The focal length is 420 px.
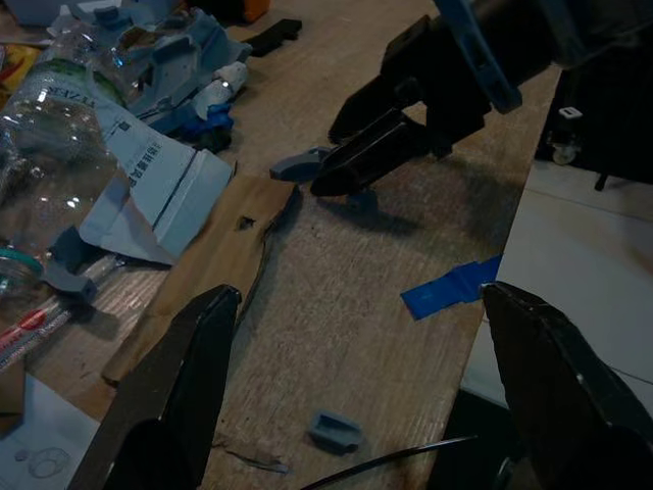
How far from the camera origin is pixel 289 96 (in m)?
0.336

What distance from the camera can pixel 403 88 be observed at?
0.654ft

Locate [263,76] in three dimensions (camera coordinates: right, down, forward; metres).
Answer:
(-0.057, -0.149, 0.362)

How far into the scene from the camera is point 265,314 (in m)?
0.193

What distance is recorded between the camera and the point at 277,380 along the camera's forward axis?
171 millimetres

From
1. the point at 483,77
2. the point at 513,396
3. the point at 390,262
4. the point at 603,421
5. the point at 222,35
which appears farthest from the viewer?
the point at 222,35

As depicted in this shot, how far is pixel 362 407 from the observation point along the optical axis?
0.162 meters

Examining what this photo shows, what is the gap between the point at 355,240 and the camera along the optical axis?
0.731ft

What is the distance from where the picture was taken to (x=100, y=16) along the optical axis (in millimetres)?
383

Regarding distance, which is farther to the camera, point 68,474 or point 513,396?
point 68,474

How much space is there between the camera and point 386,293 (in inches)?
7.81

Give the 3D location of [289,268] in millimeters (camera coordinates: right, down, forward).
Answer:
(-20, 12, 211)

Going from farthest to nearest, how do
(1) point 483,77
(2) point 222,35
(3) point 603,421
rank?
(2) point 222,35 > (1) point 483,77 > (3) point 603,421

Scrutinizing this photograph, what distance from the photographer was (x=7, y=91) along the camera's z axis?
293 millimetres

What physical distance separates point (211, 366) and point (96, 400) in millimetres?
113

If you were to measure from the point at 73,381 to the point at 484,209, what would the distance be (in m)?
0.220

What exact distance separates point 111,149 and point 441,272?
178mm

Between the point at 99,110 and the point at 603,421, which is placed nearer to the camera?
the point at 603,421

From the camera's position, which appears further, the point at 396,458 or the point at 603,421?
the point at 396,458

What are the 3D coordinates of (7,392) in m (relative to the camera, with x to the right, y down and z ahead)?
(-0.127, 0.059, 0.163)

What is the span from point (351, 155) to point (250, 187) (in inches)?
2.63

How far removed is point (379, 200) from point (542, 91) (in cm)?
18.7

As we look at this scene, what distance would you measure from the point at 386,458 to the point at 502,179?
181 mm
